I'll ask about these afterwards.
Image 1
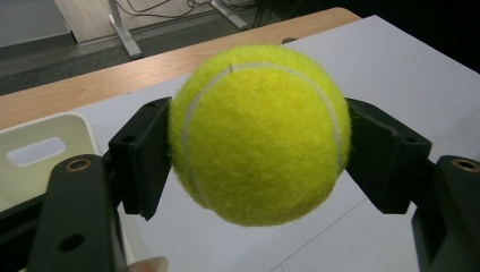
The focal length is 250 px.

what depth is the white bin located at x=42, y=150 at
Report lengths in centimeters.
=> ~29.0 cm
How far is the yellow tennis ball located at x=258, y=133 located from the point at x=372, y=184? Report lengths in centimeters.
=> ~4.8 cm
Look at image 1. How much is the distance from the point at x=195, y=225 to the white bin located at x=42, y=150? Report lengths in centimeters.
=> ~20.7 cm
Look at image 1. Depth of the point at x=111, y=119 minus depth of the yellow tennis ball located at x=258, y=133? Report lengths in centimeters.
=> ~25.5 cm
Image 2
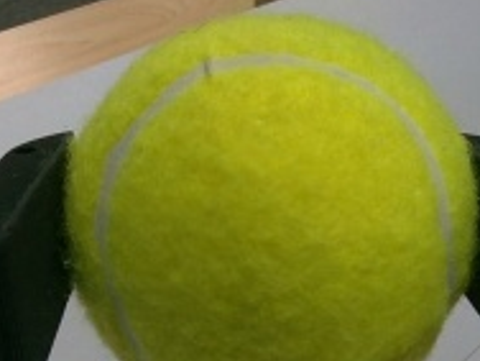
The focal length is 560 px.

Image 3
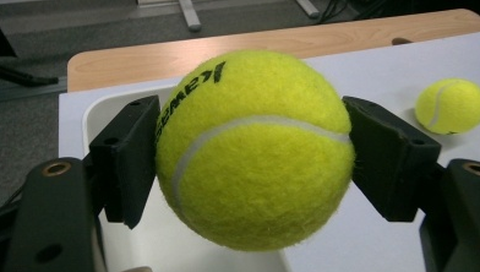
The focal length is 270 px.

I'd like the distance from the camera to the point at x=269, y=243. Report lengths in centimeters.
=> ~8.3 cm
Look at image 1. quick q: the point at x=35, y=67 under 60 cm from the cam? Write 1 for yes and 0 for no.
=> 0
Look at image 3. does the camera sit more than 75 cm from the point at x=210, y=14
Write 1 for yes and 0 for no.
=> 1
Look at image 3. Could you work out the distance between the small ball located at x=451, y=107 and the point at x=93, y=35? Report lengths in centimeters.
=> ~158.3 cm
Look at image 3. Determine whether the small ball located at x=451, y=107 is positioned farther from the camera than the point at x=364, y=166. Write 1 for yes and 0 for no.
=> 1
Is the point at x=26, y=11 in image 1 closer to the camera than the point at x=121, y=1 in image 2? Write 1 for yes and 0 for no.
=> 0
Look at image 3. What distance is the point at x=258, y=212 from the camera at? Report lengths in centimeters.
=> ~7.6 cm
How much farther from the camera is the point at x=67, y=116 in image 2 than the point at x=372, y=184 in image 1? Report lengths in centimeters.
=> 27.7 cm
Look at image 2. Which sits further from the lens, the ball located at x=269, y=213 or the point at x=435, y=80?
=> the point at x=435, y=80
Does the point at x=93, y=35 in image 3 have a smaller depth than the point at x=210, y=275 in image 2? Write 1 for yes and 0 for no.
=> 0
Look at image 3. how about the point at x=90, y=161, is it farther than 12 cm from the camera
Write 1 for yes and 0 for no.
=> 0
